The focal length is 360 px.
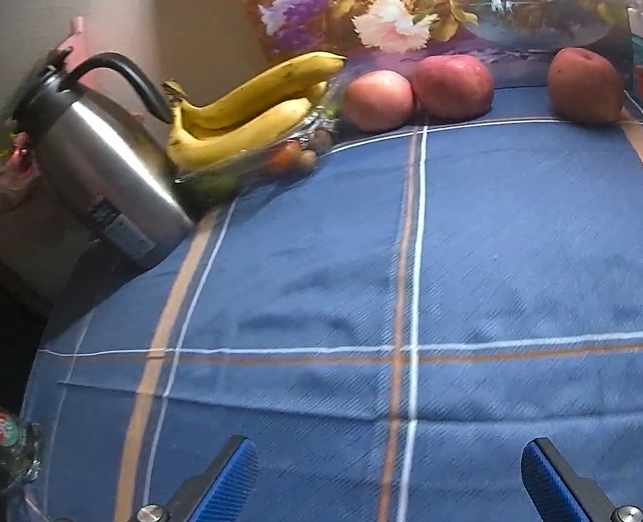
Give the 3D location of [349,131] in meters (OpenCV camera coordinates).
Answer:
(0.026, -0.144, 0.382)

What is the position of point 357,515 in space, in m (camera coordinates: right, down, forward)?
(0.014, 0.130, 0.152)

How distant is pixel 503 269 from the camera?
0.671ft

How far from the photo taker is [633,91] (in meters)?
0.262

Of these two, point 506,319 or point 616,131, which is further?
point 616,131

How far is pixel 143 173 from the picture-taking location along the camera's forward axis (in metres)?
0.361

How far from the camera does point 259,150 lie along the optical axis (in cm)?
33.7

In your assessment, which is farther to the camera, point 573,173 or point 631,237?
point 573,173

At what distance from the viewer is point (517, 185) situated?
242 millimetres

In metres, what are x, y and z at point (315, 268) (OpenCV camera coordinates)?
(-0.005, 0.006, 0.274)

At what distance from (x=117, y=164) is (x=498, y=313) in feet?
1.246

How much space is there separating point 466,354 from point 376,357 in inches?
2.08

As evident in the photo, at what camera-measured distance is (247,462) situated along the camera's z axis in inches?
3.98

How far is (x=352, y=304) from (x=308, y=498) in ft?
0.414

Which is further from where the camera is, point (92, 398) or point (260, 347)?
point (92, 398)

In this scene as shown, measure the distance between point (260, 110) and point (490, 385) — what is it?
34.4 centimetres

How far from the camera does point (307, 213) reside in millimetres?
322

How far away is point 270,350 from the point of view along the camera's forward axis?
0.246 m

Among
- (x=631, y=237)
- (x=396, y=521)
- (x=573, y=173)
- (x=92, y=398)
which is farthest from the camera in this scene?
(x=92, y=398)

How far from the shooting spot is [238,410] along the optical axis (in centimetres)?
22.6

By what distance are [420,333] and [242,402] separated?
12.7cm

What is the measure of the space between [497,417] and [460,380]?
2.9cm

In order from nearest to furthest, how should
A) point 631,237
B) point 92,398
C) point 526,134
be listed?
point 631,237 → point 526,134 → point 92,398
